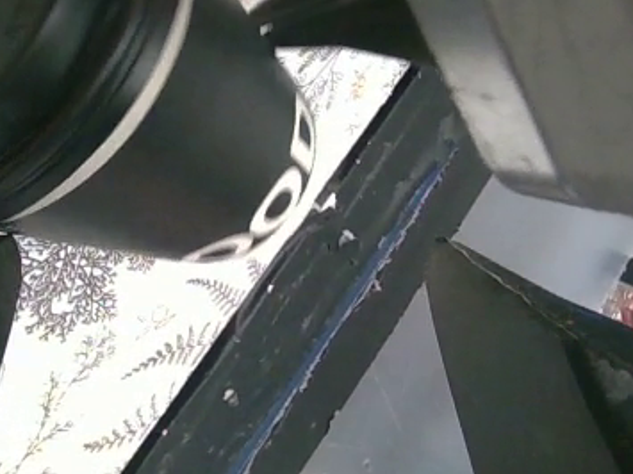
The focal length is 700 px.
If I'm looking through this camera, how far away is the cup at (29, 40)?

9.6cm

Quick check: how far is the cup at (29, 40) from the spot at pixel (318, 296)?

26.1cm

what's the real distance the spot at pixel (145, 32) to the spot at pixel (594, 362)

7.7cm

If you measured straight from the spot at pixel (32, 8) to the spot at pixel (41, 186) with a ruler, what would you get?

2.8cm

Are the camera and the spot at pixel (607, 218) separated by more than 50cm? True or false?

true

Distance of the spot at pixel (607, 218) relative to the spot at pixel (66, 446)?

54.3cm

